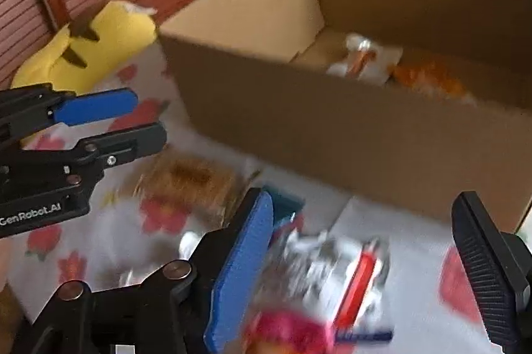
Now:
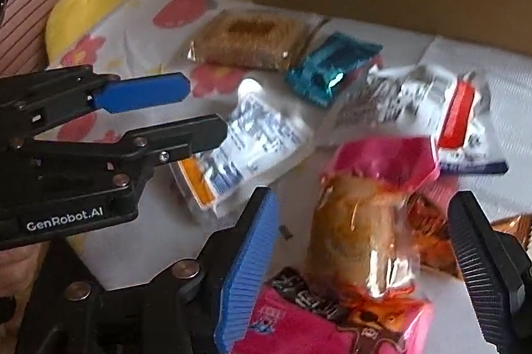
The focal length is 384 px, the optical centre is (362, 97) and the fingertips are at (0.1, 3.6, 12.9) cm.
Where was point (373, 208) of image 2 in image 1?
out of view
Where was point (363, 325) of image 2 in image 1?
out of view
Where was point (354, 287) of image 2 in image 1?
out of view
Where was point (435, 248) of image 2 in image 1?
out of view
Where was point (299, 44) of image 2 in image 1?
[232, 198]
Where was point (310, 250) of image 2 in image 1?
out of view
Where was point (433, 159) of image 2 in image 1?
[328, 336]
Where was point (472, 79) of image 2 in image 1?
[376, 250]
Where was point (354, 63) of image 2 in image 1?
[279, 220]
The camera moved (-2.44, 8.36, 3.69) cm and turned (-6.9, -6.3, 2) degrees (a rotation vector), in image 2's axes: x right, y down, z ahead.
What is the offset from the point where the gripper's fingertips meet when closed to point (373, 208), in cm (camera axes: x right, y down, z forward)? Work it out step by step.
Match in image 1: out of view, so can't triangulate
Depth ≈ 15.1 cm
Right of the camera ≈ 0.5 cm
Down from the camera ≈ 4.5 cm
Offset = (right, down, depth) − fingertips = (0.5, 4.5, 15.1) − (0.1, 3.6, 12.9) = (0.4, 0.9, 2.2) cm
Between the fingers? no
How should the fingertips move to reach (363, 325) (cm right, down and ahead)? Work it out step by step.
Match in image 1: out of view, so can't triangulate
Depth ≈ 11.6 cm
Right of the camera ≈ 0.0 cm
Down from the camera ≈ 7.9 cm
Offset = (right, down, depth) − fingertips = (0.0, 7.9, 11.6) − (0.1, 3.6, 12.9) = (-0.1, 4.3, -1.3) cm
Between the fingers? no
